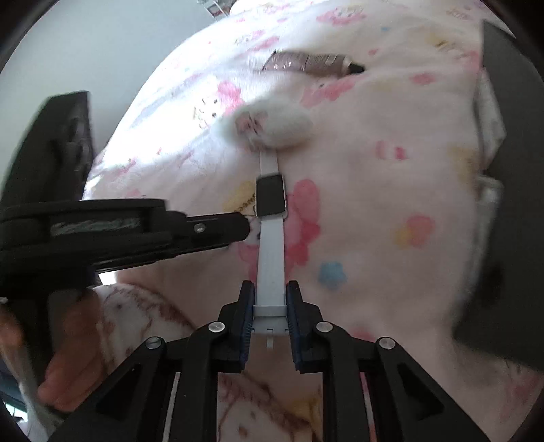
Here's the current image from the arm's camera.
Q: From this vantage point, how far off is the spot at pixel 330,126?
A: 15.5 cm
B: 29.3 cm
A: A
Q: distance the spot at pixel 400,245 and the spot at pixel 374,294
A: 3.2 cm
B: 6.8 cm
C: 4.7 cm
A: A
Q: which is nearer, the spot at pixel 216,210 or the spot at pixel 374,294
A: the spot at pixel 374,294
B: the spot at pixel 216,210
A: A
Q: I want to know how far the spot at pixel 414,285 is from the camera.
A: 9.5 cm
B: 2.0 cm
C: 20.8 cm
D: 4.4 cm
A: A
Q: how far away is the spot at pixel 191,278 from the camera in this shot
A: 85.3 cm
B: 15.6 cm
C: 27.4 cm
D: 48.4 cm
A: B
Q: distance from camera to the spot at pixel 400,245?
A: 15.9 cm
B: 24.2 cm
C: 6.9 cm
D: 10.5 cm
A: D
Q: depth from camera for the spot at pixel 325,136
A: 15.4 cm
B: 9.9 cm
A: A
